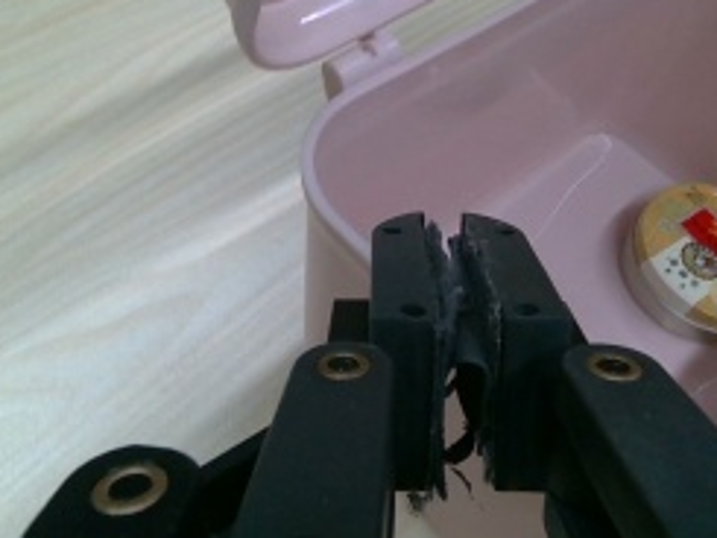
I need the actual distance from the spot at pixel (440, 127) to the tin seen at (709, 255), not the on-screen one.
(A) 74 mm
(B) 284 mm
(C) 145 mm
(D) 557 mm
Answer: C
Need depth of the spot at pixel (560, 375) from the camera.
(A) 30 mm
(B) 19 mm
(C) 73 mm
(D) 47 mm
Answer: C
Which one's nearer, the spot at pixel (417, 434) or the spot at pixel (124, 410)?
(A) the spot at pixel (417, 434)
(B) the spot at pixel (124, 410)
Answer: A
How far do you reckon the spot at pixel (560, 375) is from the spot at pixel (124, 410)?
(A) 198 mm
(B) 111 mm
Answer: A
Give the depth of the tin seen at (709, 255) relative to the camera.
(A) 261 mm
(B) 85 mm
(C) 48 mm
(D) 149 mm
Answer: A
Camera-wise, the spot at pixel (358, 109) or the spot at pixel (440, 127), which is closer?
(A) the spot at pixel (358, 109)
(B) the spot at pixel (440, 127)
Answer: A
